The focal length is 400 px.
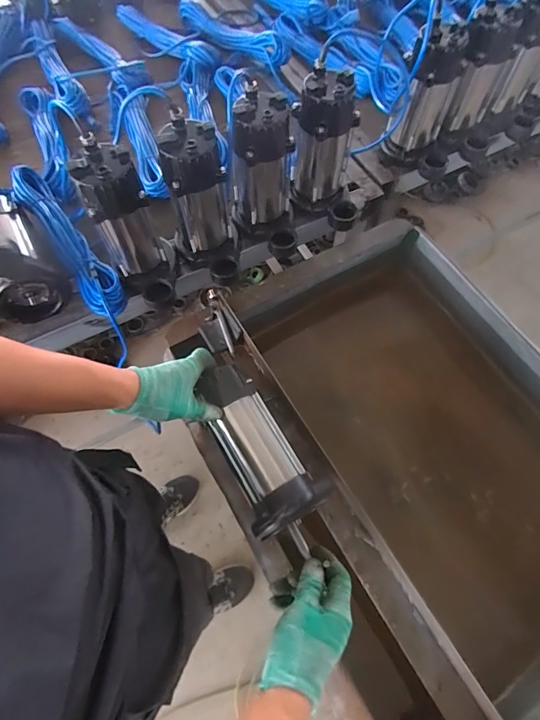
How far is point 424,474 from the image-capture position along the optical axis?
2.584ft

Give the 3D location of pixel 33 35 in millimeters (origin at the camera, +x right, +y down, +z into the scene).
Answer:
(-574, -790, 966)

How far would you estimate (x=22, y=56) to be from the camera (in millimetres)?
935

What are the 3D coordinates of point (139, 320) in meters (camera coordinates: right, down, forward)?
(-0.512, -0.156, 1.559)

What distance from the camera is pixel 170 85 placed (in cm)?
92.7

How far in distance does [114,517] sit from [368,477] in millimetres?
568

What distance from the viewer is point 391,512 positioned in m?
0.77

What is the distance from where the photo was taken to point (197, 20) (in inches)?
41.83

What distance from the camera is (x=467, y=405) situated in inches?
31.15

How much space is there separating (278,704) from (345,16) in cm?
134.8

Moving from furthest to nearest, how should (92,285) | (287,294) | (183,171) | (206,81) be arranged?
1. (206,81)
2. (287,294)
3. (92,285)
4. (183,171)

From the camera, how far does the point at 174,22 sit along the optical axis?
3.396 ft

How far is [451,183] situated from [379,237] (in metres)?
1.24

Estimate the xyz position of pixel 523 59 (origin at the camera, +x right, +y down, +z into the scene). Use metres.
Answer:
(0.493, -0.586, 0.773)

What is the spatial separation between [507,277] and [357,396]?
1.14m

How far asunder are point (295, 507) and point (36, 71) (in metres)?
1.12

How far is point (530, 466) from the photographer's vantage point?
2.436 ft

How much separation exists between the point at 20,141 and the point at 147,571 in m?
0.92

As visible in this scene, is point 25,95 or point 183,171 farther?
point 25,95

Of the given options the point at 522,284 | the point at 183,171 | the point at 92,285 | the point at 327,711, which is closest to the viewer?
the point at 183,171

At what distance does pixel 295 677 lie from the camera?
371 mm

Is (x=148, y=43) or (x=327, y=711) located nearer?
(x=148, y=43)
